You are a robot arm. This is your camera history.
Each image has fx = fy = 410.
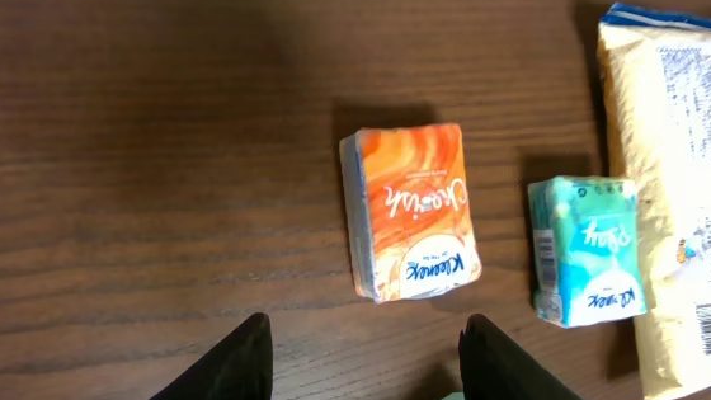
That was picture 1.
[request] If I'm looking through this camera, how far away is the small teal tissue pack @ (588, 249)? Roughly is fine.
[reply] 194 mm.
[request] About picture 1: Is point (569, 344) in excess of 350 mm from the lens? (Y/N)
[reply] N.
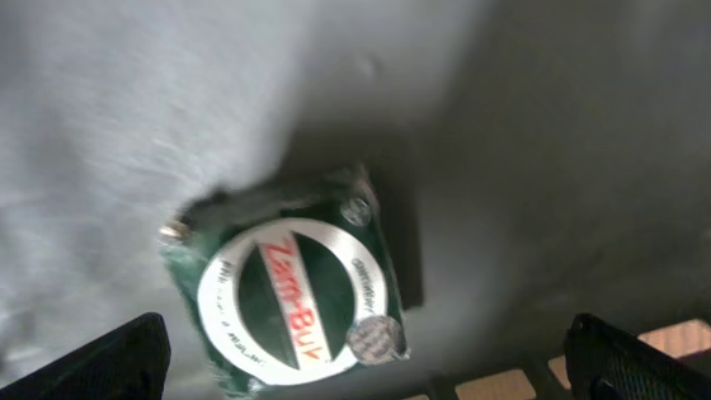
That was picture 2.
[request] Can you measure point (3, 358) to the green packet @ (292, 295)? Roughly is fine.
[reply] 109 mm.
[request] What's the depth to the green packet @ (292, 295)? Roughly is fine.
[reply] 121 mm.
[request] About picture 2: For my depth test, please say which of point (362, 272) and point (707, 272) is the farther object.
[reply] Point (707, 272).
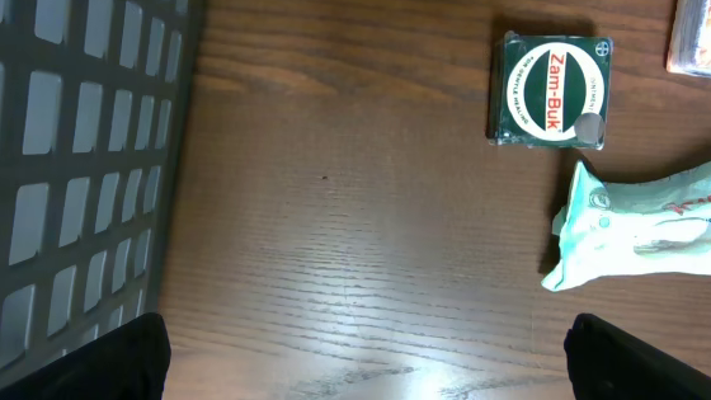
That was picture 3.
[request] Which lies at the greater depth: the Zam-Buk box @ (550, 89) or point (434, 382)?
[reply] Point (434, 382).
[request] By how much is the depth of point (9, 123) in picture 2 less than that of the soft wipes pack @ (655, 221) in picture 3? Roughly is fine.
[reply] 100 mm.
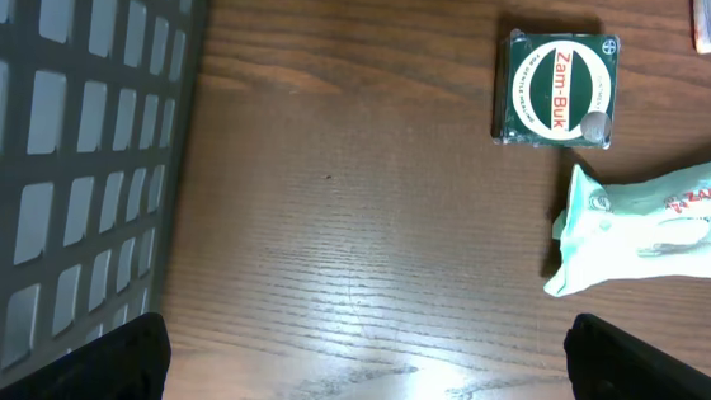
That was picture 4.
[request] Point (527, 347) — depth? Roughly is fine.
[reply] 275 mm.
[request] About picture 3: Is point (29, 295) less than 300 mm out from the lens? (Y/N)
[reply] Y.
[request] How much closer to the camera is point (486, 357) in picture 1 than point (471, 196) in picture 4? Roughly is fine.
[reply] 194 mm.
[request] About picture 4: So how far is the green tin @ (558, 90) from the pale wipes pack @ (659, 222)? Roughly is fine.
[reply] 91 mm.
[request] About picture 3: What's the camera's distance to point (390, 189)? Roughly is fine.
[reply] 270 mm.
